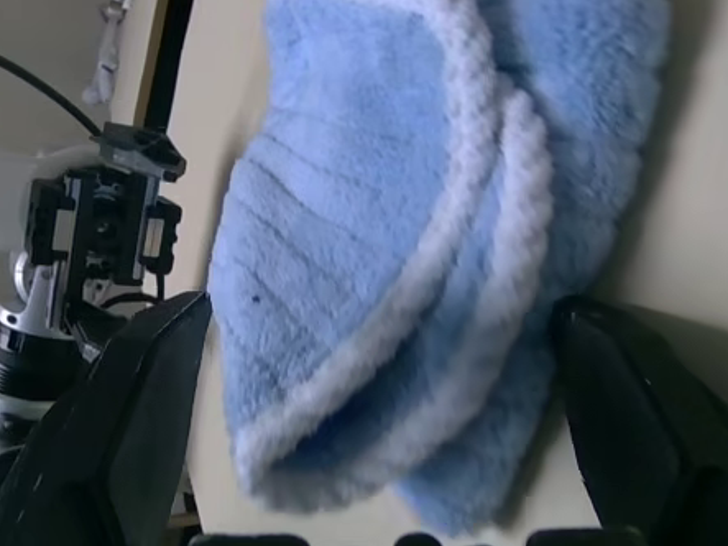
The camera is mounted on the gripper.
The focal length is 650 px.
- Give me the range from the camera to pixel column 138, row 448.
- Looks like 8.3 cm.
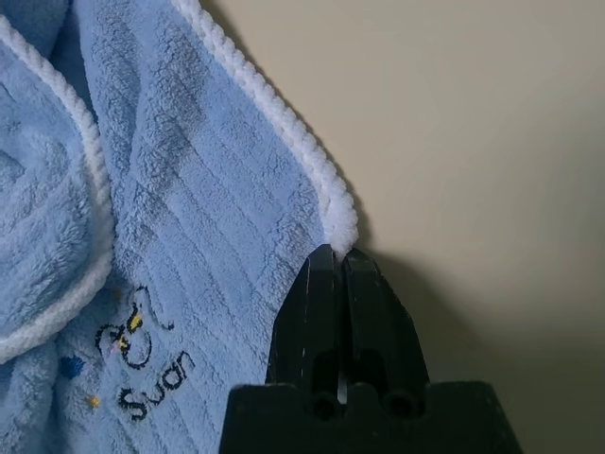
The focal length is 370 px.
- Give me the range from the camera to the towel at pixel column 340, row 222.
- Looks like 11.5 cm.
